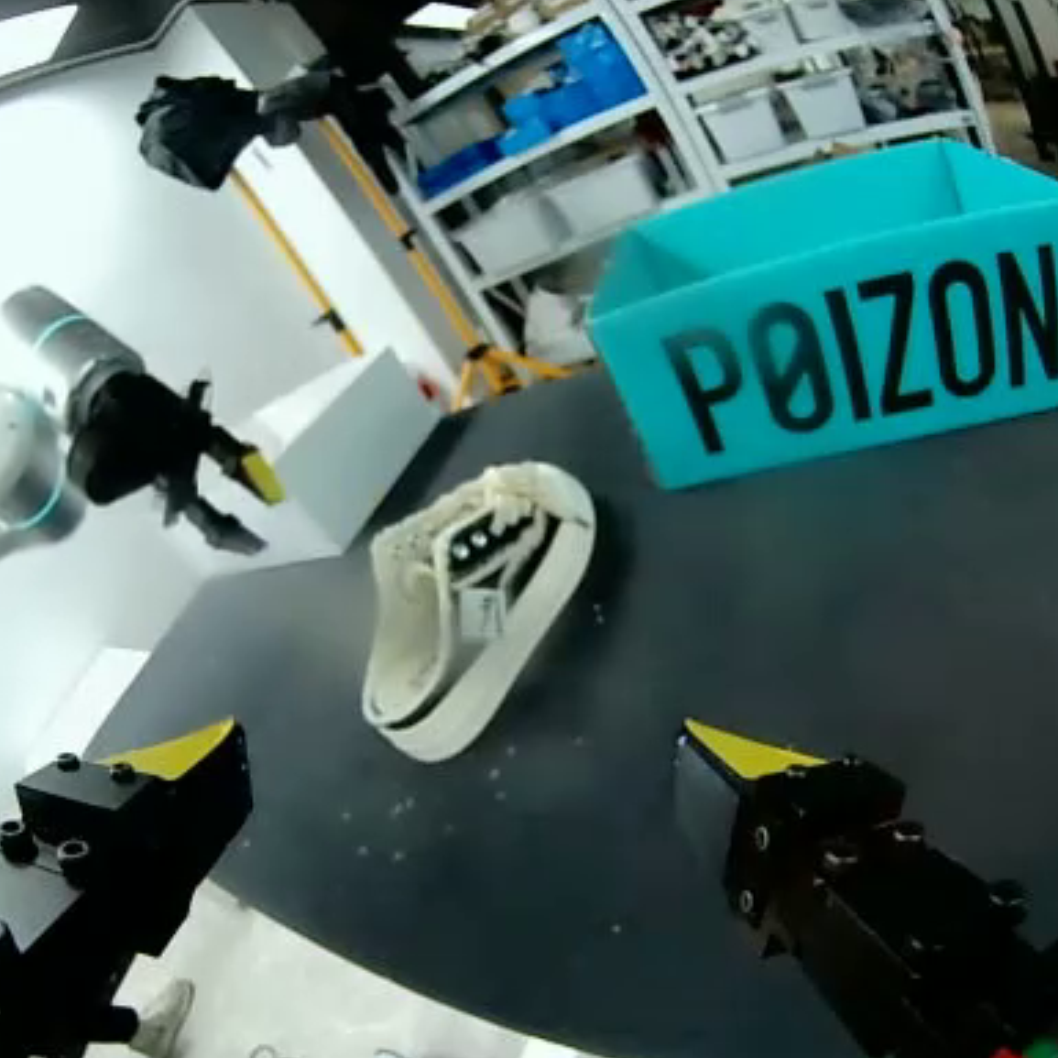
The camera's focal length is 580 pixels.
In a horizontally mirrored copy of this shot, the white shoe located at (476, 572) sits on which side of the teal shoebox, left or right? Answer: right
Suppose a bug flipped the camera feed horizontally. Would the teal shoebox then show up to the left or right of the white shoe? Answer: left
Were the photo printed and hung upside down on a wall, which of the white shoe or the teal shoebox would be seen nearer the floor? Answer: the teal shoebox
